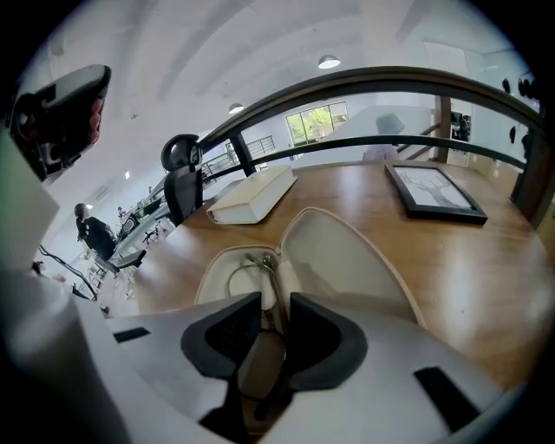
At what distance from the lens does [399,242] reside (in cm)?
12.1

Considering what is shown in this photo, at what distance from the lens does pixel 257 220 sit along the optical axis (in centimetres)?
23.9

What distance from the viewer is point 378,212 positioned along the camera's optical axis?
0.552 feet

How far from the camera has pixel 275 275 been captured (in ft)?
0.427

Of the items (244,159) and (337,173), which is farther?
(244,159)

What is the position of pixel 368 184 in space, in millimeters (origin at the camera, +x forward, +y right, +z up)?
(232, 187, 87)

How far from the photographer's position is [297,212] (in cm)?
23.9

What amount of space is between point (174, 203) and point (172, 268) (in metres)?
0.356

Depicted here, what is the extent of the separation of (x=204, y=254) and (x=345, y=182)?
333mm

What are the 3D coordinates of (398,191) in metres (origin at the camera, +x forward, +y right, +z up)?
(0.184, 0.218, 0.064)

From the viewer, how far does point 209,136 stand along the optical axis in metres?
0.584

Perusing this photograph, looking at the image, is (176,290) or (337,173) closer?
(176,290)

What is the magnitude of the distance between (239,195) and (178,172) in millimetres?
411

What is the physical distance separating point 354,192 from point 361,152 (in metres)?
1.747

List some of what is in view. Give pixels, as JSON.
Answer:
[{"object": "glasses", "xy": [261, 263]}]

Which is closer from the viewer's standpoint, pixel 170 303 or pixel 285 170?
pixel 170 303

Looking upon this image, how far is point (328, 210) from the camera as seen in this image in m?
0.212

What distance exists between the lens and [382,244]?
12.8 centimetres
